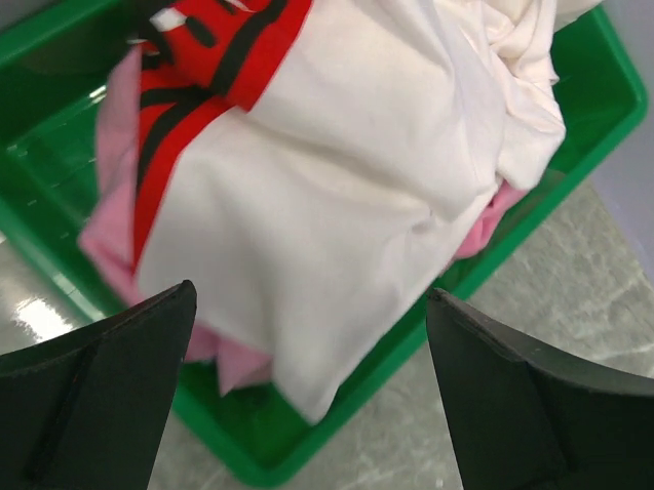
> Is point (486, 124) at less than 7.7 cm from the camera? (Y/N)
N
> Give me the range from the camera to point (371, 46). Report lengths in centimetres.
Point (371, 46) sits about 15.2 cm away.
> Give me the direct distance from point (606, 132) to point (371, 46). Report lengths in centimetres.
Just about 22.3 cm.
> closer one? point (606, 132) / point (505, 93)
Point (505, 93), by the look of it.
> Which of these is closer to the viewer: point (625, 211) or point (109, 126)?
Point (109, 126) is in front.
